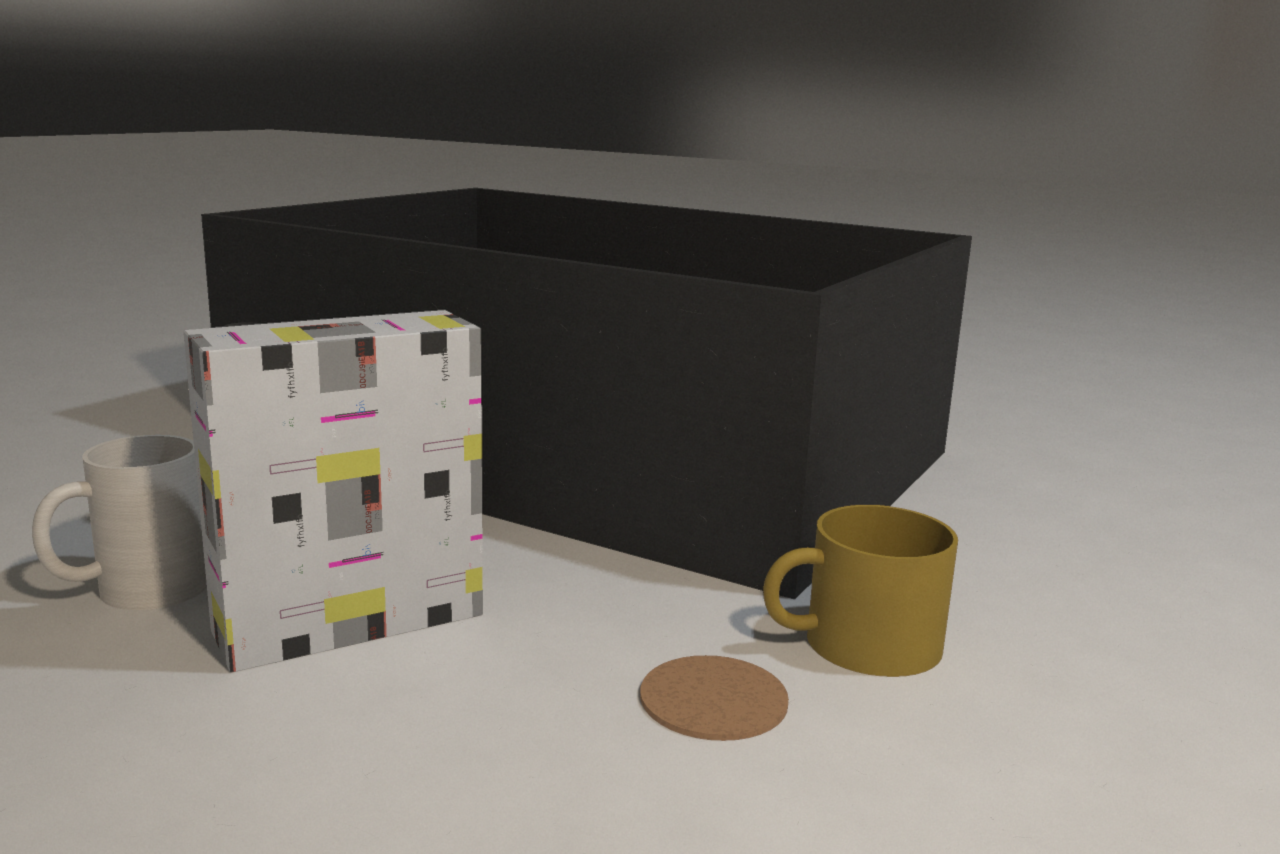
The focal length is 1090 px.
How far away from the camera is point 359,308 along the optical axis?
0.923 metres

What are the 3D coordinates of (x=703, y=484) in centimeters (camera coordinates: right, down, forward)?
(4.6, 4.2, 79.4)

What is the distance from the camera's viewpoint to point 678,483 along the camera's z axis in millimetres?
805

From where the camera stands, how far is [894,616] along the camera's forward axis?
26.31 inches

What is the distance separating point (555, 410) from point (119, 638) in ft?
1.115

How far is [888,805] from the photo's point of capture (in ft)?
1.831

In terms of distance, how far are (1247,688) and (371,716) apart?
537 millimetres

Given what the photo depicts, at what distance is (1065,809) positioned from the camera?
0.560 metres

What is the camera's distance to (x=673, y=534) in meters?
0.818

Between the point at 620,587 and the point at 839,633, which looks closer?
the point at 839,633

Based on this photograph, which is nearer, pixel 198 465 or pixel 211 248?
pixel 198 465

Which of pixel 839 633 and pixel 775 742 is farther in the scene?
pixel 839 633

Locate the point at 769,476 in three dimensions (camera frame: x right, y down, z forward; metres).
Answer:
(0.091, 0.035, 0.765)

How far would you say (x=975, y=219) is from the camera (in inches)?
126.87

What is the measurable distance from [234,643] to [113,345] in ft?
2.975

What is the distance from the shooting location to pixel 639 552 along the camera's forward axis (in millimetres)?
838

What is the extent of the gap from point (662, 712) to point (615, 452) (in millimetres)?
249
